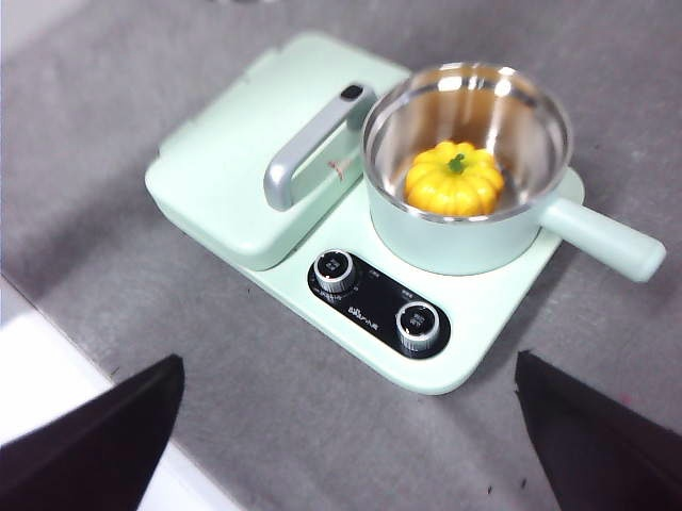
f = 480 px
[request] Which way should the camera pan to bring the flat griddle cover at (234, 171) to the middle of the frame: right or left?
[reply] Left
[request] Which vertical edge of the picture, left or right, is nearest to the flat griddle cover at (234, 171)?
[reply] Left
